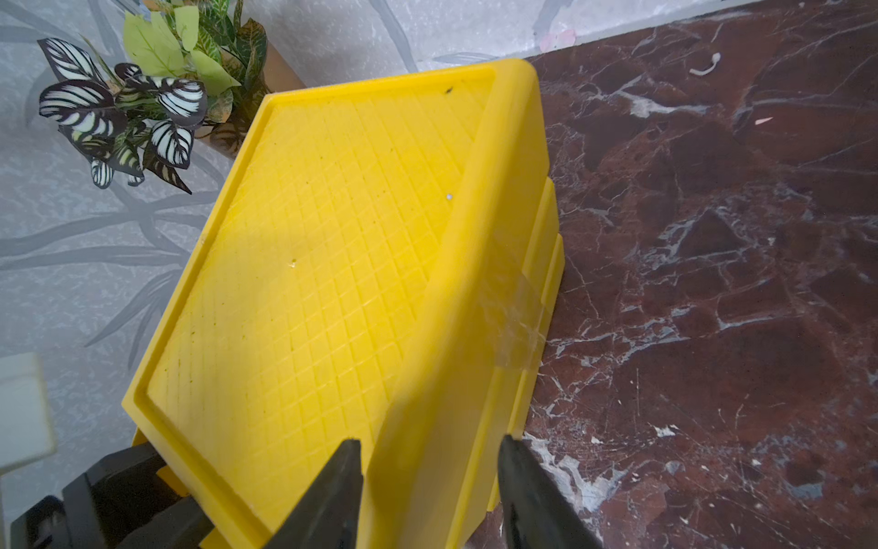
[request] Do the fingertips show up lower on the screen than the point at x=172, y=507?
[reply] no
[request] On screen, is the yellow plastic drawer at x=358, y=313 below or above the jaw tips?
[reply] above
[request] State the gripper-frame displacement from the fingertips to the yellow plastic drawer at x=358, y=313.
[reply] 3.0 centimeters left; 1.9 centimeters up; 4.4 centimeters forward
